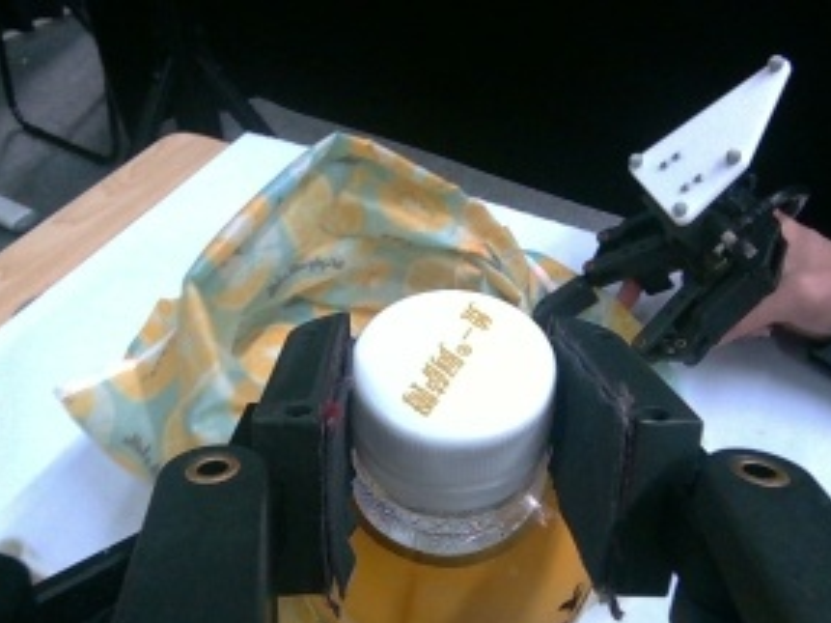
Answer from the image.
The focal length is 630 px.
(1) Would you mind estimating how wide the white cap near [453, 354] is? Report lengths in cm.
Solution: 2.8 cm
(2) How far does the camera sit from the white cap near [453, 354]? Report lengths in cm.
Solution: 9.5 cm
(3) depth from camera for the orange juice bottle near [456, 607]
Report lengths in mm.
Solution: 100 mm
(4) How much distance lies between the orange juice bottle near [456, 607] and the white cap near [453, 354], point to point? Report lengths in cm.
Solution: 4.0 cm
